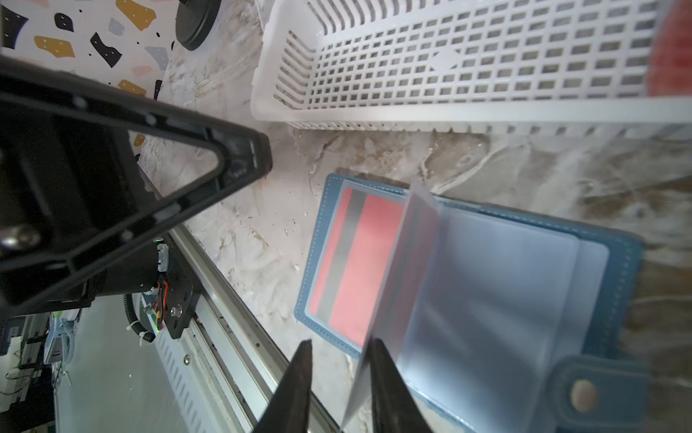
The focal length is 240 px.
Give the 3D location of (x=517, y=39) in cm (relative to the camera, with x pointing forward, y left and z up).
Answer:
(12.8, -9.3, 8.7)

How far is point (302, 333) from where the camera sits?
188 millimetres

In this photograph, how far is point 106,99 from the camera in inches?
2.61

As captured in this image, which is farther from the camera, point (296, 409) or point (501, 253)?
point (501, 253)

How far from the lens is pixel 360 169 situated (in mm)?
178

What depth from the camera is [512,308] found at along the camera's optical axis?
112mm

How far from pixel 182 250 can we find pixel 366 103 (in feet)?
0.918

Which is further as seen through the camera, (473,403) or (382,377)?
(473,403)

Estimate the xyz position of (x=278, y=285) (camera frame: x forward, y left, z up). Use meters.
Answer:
(0.209, 0.054, -0.057)

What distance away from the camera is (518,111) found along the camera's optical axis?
91 mm

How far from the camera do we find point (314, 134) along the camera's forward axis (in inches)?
8.17

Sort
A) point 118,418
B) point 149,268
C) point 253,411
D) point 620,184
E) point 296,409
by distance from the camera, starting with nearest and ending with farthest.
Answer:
point 296,409
point 620,184
point 253,411
point 149,268
point 118,418

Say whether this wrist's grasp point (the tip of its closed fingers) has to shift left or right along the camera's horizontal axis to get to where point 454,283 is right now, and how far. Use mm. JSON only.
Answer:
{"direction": "right", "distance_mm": 60}

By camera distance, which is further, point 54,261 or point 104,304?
point 104,304

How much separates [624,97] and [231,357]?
1.020 feet

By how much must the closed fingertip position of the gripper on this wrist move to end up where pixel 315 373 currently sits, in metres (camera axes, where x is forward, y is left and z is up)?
(0.082, 0.018, -0.057)

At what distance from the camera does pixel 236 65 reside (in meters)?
0.299

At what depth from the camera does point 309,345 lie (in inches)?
3.47

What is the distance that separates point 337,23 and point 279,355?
10.55 inches

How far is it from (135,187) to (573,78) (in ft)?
0.660

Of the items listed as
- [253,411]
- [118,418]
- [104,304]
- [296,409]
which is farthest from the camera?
[104,304]

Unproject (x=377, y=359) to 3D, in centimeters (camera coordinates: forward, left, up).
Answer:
(8.1, -1.2, -4.5)

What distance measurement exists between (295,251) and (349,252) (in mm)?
60

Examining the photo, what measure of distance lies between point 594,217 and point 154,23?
668 mm

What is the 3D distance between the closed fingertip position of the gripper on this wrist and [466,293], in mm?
72

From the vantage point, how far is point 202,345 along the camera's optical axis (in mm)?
260

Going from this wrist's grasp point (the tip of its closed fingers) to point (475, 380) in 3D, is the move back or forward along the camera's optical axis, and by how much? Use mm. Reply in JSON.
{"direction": "forward", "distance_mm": 22}
